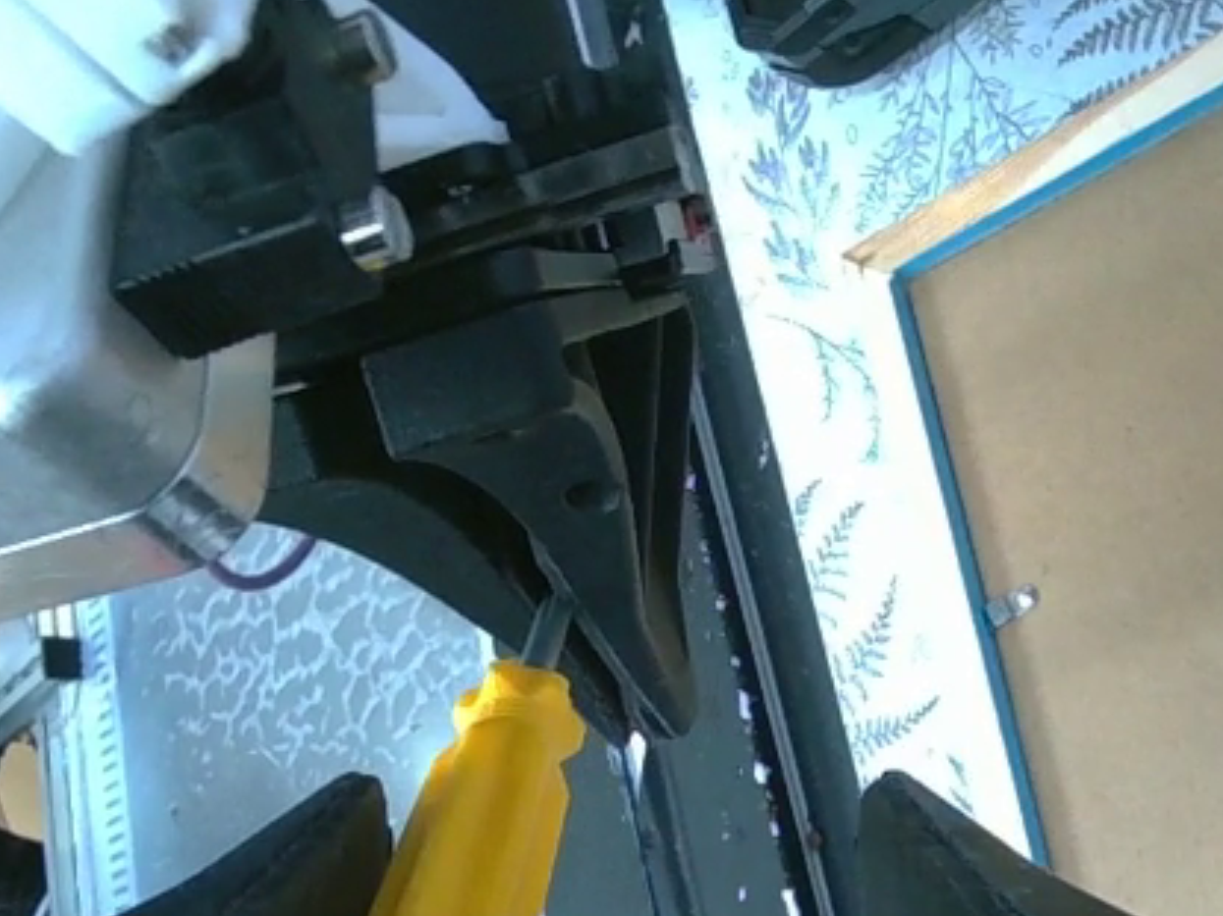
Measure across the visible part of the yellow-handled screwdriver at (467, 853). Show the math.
Real size: about 1.5 cm
Edges: (407, 828), (546, 886)
Size in the image = sqrt((546 - 407)^2 + (886 - 828)^2) = 151 px
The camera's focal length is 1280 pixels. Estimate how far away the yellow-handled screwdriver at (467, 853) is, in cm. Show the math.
Distance from the camera = focal length * real size / size in the image = 1280 * 1.5 / 151 = 12.7 cm
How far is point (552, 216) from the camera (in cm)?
14.3
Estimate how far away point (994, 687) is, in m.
0.375
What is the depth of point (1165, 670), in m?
0.348
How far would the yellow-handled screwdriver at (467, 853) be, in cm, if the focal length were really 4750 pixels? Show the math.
Distance from the camera = focal length * real size / size in the image = 4750 * 1.5 / 151 = 47.2 cm
